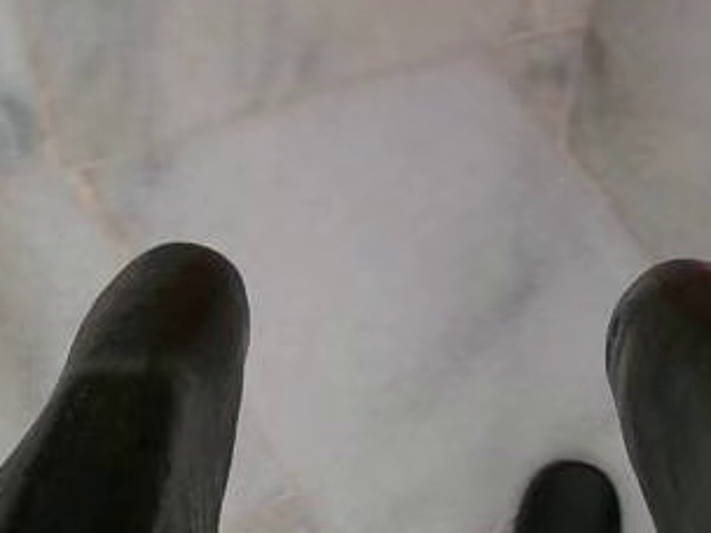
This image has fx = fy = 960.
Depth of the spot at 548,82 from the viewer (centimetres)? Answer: 67.0
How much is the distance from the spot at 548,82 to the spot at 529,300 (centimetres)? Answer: 15.5
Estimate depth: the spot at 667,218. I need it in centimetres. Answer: 65.3
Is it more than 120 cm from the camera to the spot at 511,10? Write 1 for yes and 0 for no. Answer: 0
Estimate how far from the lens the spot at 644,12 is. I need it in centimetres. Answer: 67.5
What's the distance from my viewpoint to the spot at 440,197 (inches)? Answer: 26.1
